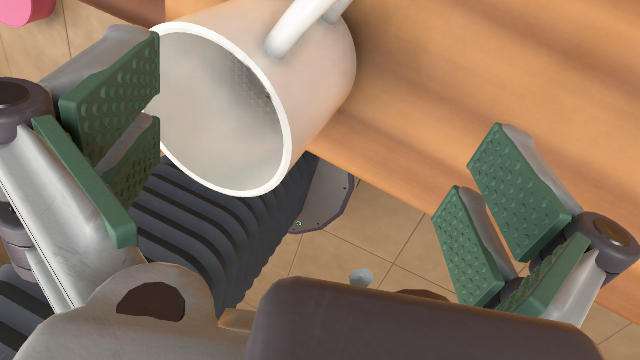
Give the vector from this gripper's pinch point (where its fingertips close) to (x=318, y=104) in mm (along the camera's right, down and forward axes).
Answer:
(-1, -23, 46)

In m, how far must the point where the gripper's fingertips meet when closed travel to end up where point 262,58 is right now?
0.045

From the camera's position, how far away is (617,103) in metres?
0.186

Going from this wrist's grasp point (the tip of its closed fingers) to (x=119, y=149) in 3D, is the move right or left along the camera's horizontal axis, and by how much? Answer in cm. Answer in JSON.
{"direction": "left", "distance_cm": 6.0}

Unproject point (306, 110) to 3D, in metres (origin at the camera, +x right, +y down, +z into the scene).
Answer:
(-0.006, -0.032, 0.170)

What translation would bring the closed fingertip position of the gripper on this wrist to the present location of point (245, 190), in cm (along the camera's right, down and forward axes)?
(-3.9, 2.0, 5.9)

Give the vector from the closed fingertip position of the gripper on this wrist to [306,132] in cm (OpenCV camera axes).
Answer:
(-0.6, -0.9, 4.1)

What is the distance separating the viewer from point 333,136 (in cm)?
27.0

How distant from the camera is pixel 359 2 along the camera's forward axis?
8.20 inches

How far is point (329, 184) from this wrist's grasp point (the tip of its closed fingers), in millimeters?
1051

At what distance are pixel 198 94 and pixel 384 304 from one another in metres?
0.217

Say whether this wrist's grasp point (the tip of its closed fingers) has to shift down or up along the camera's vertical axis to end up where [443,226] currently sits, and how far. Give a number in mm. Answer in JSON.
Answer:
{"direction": "down", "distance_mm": 33}

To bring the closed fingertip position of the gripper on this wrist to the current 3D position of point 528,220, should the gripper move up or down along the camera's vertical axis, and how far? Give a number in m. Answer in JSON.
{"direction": "down", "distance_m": 0.025}

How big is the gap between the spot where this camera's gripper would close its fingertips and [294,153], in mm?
37

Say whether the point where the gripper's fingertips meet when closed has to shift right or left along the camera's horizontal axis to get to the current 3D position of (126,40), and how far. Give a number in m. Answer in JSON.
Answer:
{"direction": "left", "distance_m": 0.052}

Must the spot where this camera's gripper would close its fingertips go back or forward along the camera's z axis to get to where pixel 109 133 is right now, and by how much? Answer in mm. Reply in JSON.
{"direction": "back", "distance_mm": 42}

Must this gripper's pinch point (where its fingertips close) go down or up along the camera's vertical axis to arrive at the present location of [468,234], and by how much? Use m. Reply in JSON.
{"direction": "down", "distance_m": 0.033}

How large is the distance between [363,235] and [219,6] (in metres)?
1.482

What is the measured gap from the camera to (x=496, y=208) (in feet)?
0.388

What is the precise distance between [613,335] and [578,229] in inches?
70.56
